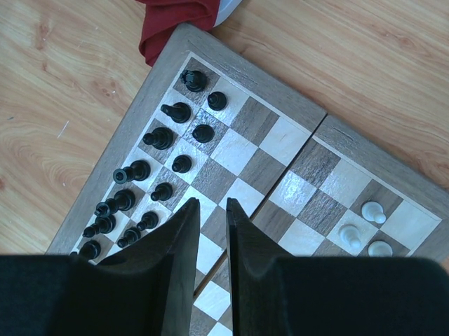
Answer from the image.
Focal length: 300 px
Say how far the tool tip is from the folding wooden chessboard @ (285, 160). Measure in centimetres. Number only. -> 11.7
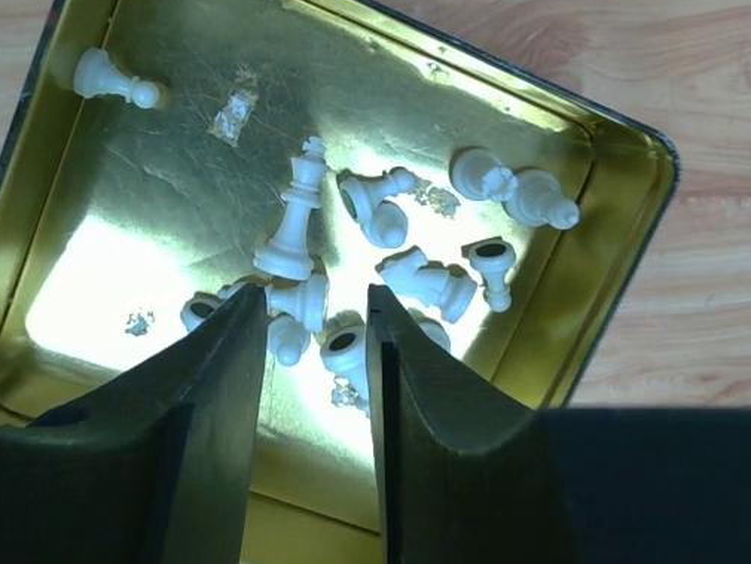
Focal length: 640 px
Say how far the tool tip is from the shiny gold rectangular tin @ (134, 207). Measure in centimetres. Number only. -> 9.4
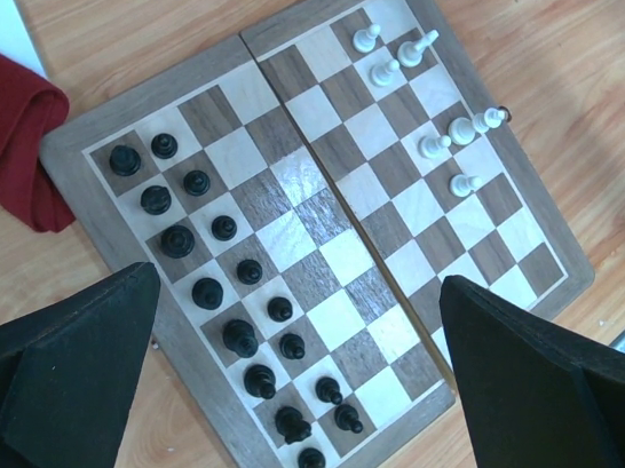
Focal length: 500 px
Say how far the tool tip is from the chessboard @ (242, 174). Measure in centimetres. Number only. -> 17.3
